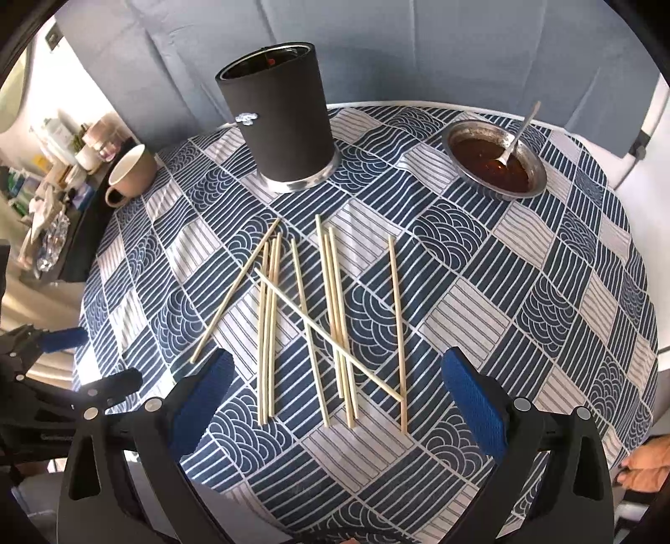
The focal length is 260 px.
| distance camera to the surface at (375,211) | 27.7 cm. |
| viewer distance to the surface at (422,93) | 32.0 cm. |
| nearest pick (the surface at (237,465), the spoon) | The surface at (237,465). |
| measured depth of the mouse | Not in the image. |
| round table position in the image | (545,293) |
